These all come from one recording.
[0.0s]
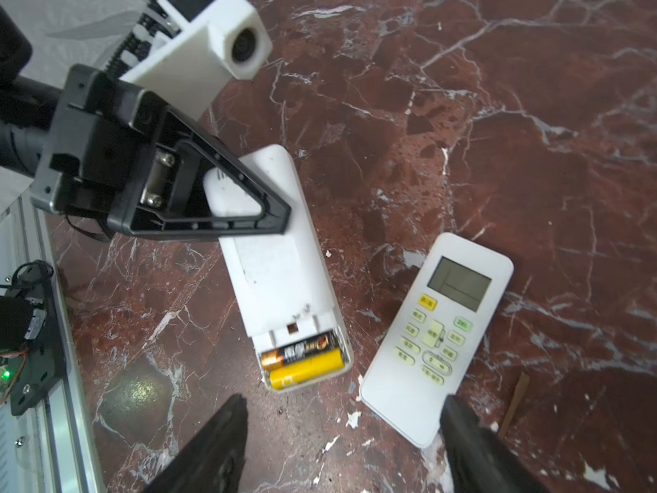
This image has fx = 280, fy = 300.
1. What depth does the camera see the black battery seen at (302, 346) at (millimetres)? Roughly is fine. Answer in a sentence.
The depth of the black battery seen at (302, 346) is 152 millimeters.
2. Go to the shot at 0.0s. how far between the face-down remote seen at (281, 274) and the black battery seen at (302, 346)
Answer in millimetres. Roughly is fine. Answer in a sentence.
Taking depth into account, the face-down remote seen at (281, 274) and the black battery seen at (302, 346) are 38 millimeters apart.
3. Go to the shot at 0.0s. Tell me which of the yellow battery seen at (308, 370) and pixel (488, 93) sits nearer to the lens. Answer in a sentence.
Of the yellow battery seen at (308, 370) and pixel (488, 93), the camera is closer to the yellow battery seen at (308, 370).
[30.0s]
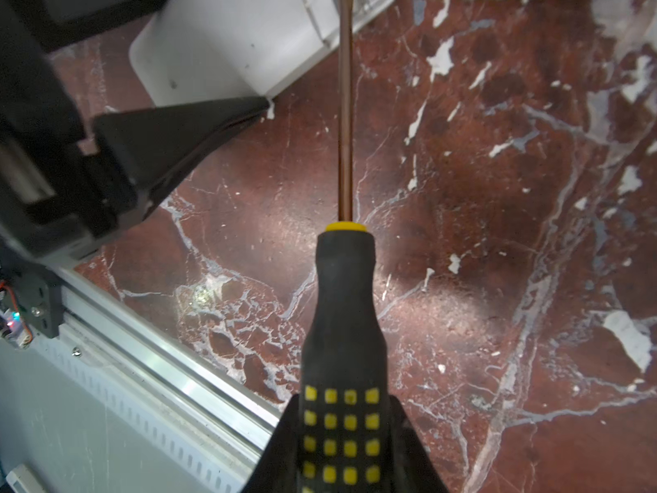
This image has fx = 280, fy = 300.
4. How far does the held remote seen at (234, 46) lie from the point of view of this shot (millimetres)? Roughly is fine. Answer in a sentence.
The depth of the held remote seen at (234, 46) is 124 millimeters.
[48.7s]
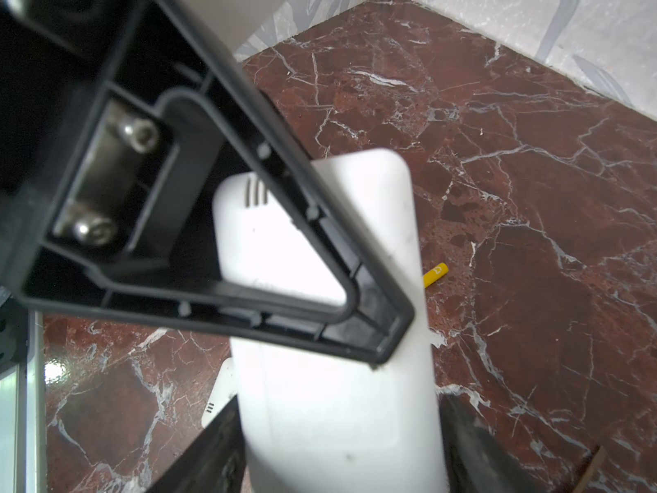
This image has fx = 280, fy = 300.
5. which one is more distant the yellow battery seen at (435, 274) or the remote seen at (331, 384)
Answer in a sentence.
Comparing the yellow battery seen at (435, 274) with the remote seen at (331, 384), the object at greater depth is the yellow battery.
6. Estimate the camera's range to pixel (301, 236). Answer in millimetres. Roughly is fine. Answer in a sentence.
The scene depth at pixel (301, 236) is 67 millimeters.
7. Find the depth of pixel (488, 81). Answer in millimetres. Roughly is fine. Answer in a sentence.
The depth of pixel (488, 81) is 389 millimeters.
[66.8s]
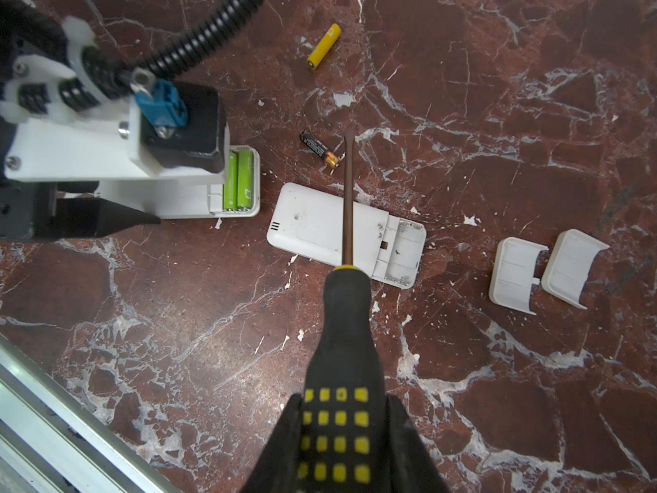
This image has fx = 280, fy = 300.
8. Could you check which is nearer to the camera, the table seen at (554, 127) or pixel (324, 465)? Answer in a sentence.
The table seen at (554, 127) and pixel (324, 465) differ in depth, and the closer of them is pixel (324, 465).
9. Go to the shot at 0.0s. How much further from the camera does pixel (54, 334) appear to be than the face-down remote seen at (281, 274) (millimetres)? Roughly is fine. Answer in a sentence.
Subtracting the depth of the face-down remote seen at (281, 274) from that of pixel (54, 334) gives 207 millimeters.
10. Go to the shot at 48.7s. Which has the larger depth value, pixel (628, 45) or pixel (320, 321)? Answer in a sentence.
Comparing how far pixel (628, 45) and pixel (320, 321) are from the camera, the farther is pixel (628, 45).
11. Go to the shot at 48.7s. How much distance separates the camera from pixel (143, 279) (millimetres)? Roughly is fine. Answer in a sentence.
Measured from the camera, pixel (143, 279) is 63 millimeters away.
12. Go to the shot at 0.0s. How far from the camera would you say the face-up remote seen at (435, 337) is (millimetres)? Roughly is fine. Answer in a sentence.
The z-distance from the camera to the face-up remote seen at (435, 337) is 185 millimeters.
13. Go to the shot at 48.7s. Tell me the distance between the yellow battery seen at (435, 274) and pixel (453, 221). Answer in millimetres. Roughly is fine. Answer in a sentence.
distance from the yellow battery seen at (435, 274) to pixel (453, 221) is roughly 68 millimeters
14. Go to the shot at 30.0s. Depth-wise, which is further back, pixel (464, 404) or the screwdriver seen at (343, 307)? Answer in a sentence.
When pixel (464, 404) and the screwdriver seen at (343, 307) are compared by camera distance, the farther is pixel (464, 404).
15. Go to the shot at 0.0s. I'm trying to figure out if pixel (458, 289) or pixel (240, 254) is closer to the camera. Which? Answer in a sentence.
Of pixel (458, 289) and pixel (240, 254), the one in front from the camera's view is pixel (240, 254).
